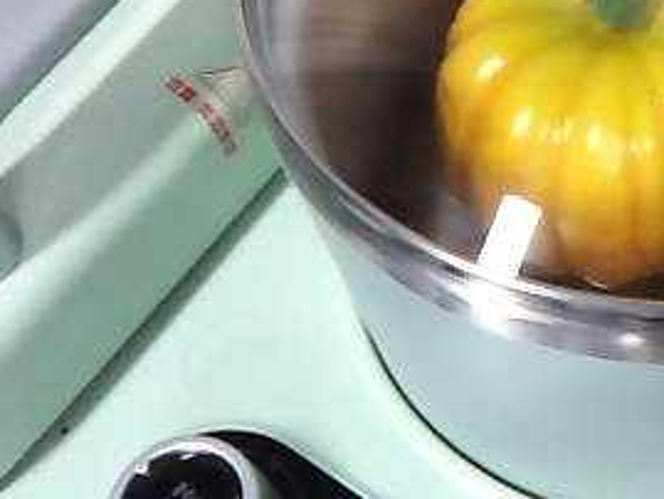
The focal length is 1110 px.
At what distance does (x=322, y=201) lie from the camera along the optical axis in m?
0.183

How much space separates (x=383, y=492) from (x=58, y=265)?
88 mm

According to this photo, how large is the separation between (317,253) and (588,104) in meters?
0.086

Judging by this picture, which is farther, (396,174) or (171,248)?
(171,248)

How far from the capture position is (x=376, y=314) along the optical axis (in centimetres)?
21.5

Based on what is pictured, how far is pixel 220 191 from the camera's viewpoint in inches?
11.04

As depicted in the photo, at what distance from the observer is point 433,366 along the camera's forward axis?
20.7cm

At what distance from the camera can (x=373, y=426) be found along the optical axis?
0.834 feet

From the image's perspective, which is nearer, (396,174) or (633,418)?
(633,418)

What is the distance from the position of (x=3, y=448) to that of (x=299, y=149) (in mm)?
120

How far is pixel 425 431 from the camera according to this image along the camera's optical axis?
25.0 centimetres

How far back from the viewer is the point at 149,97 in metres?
0.272

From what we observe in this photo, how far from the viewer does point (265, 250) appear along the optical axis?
0.286 m

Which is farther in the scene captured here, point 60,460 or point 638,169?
point 60,460

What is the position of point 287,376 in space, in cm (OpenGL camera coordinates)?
(-1.1, -3.0, -26.6)

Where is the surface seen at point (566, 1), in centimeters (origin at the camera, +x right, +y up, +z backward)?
(4.9, 5.2, -23.7)

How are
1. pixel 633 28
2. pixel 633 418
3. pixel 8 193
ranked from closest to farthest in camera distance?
pixel 633 418
pixel 633 28
pixel 8 193

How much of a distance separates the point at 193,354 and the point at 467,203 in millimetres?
77

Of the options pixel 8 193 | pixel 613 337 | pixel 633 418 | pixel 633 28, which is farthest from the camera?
pixel 8 193

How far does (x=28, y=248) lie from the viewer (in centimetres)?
25.6

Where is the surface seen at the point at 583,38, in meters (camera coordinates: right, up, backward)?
(0.052, 0.043, -0.231)

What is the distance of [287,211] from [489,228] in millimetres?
65

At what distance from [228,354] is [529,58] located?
101 mm
